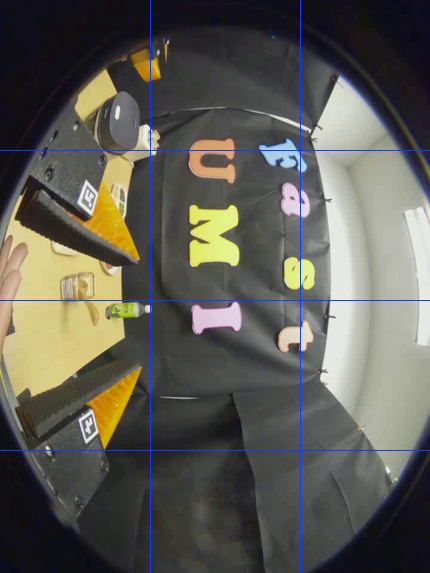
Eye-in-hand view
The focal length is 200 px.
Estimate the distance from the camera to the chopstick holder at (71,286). 39.4 centimetres
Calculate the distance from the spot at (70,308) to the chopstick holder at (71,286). 10.2 centimetres
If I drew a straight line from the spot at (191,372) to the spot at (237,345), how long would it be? 35.4 centimetres
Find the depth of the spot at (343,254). 112.9 centimetres
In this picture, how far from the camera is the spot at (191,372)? 104.2 centimetres
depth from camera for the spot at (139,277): 105.6 centimetres
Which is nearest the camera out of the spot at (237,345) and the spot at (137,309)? the spot at (137,309)
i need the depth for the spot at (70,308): 43.7 centimetres
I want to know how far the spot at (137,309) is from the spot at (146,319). 35.9 centimetres
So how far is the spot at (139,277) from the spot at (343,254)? 159.8 centimetres
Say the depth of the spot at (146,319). 105.3 centimetres
